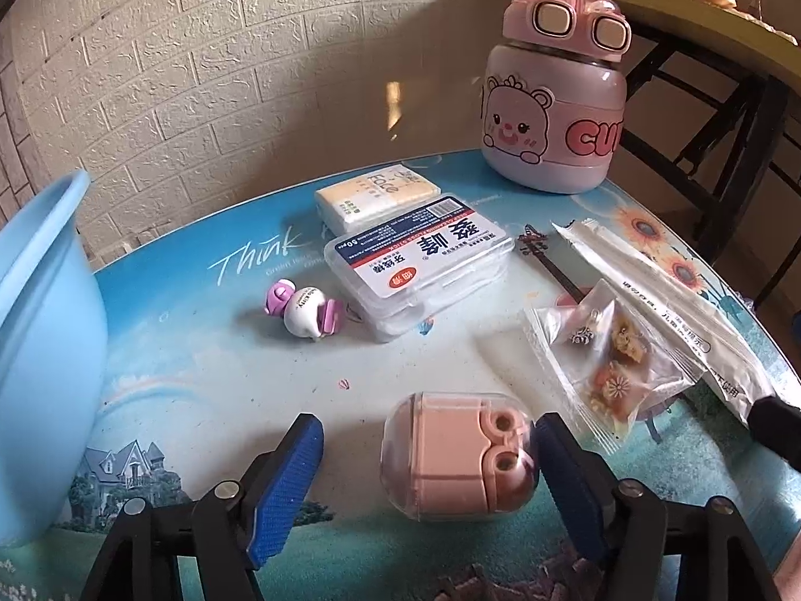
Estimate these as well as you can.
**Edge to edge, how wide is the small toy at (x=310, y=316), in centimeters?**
2.1

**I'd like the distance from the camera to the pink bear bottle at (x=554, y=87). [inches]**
6.4

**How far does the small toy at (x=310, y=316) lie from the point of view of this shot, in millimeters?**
140

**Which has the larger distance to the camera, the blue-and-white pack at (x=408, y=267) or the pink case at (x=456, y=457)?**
blue-and-white pack

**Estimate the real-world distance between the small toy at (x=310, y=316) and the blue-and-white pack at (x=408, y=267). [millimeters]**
45

